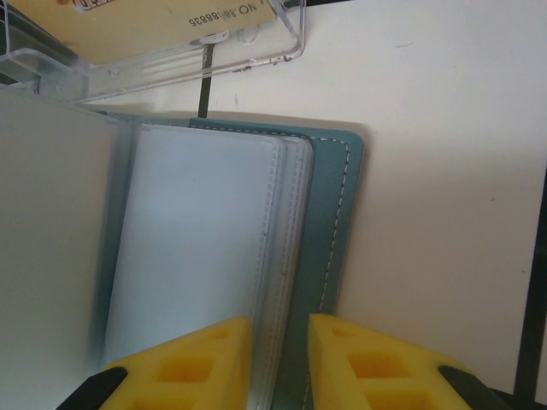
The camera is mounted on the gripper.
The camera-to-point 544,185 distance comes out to 7.4 centimetres.
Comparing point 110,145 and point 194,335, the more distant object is point 110,145.
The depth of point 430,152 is 8.5 centimetres.
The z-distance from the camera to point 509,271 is 7.6 centimetres.
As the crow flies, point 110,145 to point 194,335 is 7.3 centimetres.
